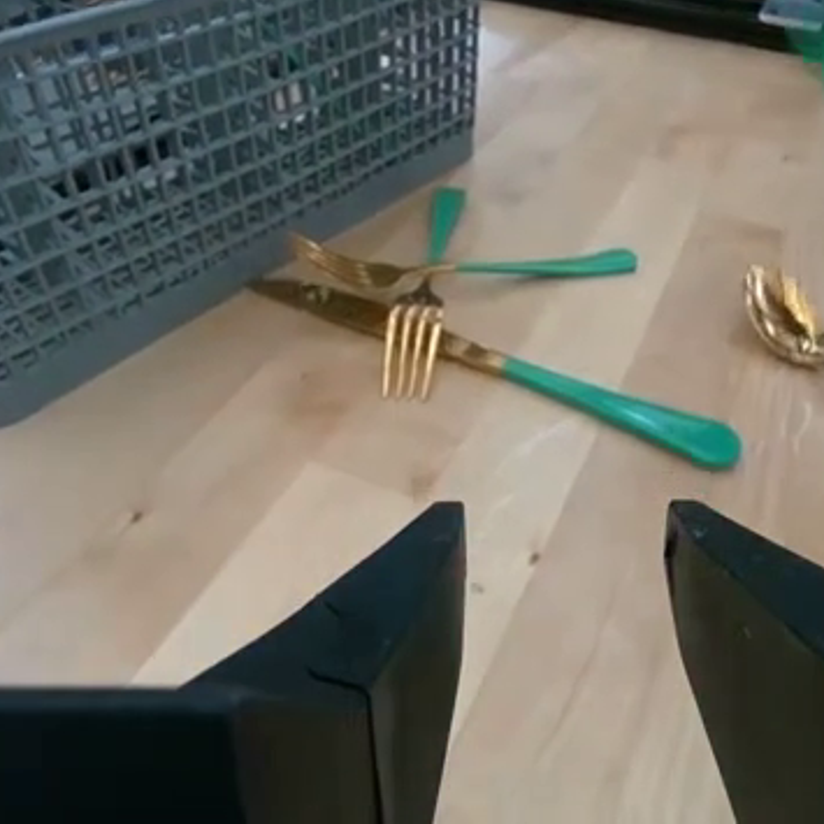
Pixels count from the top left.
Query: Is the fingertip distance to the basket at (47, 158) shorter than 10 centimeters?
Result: No
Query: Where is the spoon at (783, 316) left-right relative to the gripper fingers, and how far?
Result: Right 11.6 centimeters
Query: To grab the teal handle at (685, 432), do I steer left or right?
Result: Right
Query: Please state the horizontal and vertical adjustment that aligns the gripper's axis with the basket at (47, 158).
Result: Left 16.4 centimeters; up 5.1 centimeters
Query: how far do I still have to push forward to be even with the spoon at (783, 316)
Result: 22.9 centimeters
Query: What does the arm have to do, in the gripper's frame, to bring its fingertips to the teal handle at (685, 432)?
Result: Right 6.2 centimeters; down 4.9 centimeters; forward 17.0 centimeters
